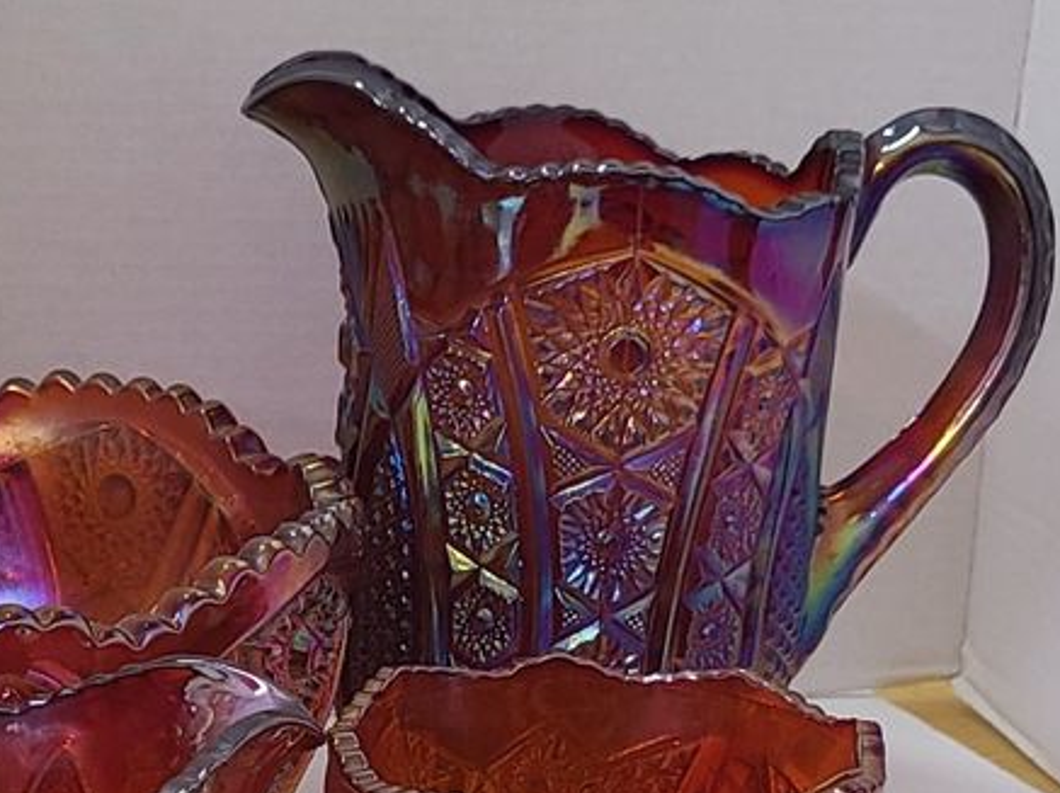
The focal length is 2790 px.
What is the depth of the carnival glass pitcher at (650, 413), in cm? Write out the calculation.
Opposite edges: (339, 322), (1046, 322)
Real size ≈ 17.1 cm
Size in pixels = 1046 − 339 = 707 px
Depth = focal length × real size / size in pixels = 2790 × 17.1 / 707 = 67.5 cm
